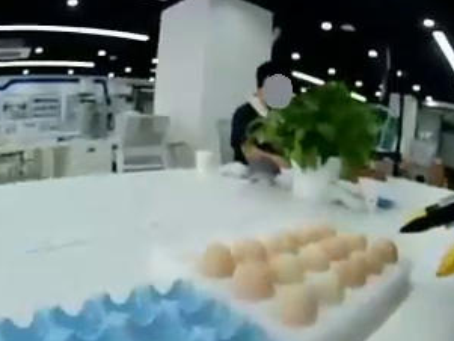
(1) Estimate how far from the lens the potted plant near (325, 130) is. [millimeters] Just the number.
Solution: 753
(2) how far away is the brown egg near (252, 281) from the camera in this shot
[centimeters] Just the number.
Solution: 29.8
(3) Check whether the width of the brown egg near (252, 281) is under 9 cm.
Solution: Yes.
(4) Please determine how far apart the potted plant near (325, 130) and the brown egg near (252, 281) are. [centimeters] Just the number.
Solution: 58.5
